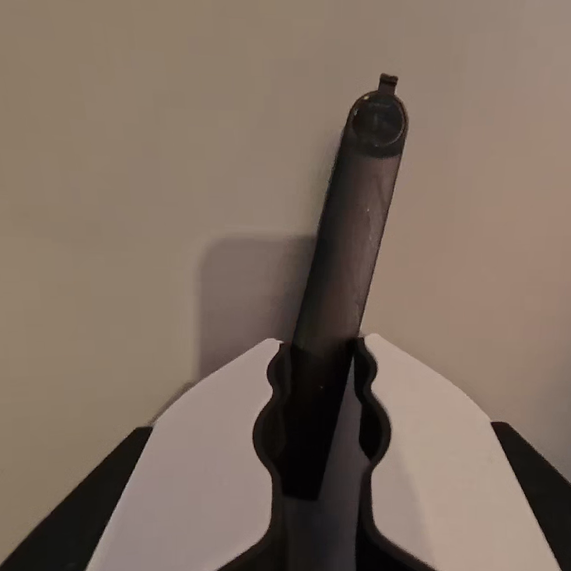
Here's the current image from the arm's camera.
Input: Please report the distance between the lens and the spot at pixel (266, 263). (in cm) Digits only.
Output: 16.3
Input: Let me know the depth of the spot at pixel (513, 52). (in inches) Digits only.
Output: 7.1
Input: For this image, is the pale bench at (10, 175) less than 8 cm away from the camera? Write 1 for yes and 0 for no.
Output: 0
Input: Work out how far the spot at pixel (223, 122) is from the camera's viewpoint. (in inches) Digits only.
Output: 6.9
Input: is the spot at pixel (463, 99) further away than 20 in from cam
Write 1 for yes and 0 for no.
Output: 0
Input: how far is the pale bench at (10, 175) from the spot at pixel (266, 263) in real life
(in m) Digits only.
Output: 0.088
